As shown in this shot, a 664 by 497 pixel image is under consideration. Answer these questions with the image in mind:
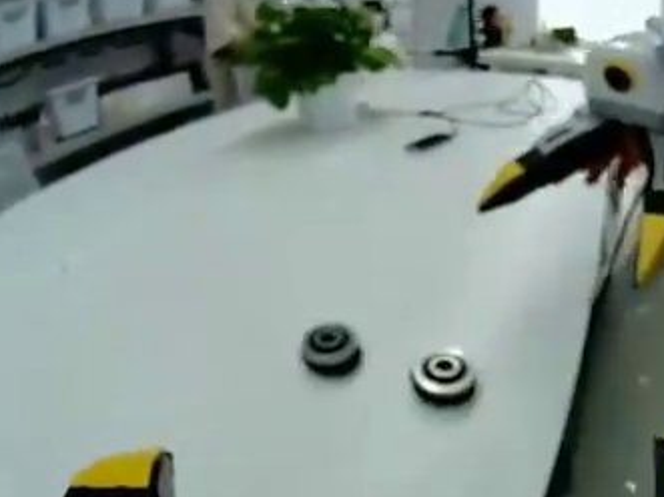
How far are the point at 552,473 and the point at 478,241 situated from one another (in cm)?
27.4

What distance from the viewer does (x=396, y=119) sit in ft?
3.130

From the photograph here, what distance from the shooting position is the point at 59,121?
75.90 inches

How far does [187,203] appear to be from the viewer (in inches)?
25.37

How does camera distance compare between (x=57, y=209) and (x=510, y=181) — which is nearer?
(x=510, y=181)

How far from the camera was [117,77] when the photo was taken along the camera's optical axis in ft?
8.008

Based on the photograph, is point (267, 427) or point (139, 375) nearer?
point (267, 427)

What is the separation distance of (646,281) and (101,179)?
1.011 m

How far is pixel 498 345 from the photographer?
0.972 feet

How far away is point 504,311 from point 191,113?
269.9cm

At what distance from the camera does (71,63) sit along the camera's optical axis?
2165 mm

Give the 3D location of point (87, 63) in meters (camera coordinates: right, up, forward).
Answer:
(-1.633, 1.168, 2.250)

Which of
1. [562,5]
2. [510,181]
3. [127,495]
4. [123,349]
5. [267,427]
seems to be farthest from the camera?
[562,5]

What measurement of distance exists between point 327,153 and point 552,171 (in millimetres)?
520

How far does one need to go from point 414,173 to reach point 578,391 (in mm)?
431

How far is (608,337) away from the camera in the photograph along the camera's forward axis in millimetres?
288

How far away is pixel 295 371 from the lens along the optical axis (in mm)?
303

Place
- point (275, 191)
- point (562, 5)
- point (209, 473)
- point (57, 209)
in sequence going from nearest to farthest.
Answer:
point (209, 473) → point (275, 191) → point (57, 209) → point (562, 5)

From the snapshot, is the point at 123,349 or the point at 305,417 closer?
the point at 305,417

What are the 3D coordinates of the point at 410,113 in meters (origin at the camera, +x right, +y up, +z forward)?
(0.185, 0.336, 1.006)

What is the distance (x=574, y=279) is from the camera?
35.0cm

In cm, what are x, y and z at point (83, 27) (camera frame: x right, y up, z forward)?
(-133.9, 111.4, 171.8)

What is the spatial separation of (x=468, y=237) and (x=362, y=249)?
0.115 meters
